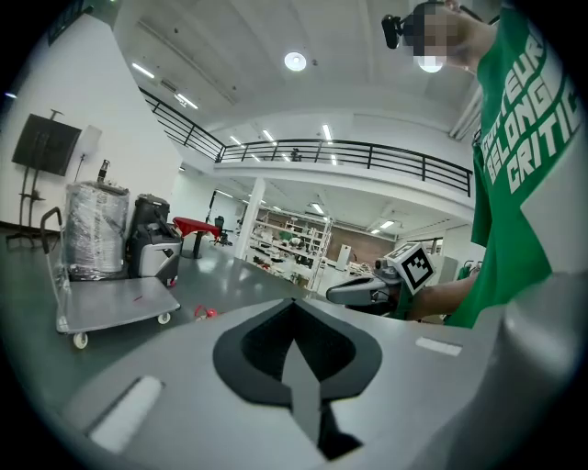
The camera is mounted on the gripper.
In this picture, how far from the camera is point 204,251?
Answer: 3.44m.
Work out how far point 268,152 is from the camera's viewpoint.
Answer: 4.19m.
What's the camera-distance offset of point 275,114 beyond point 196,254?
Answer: 1.53m.
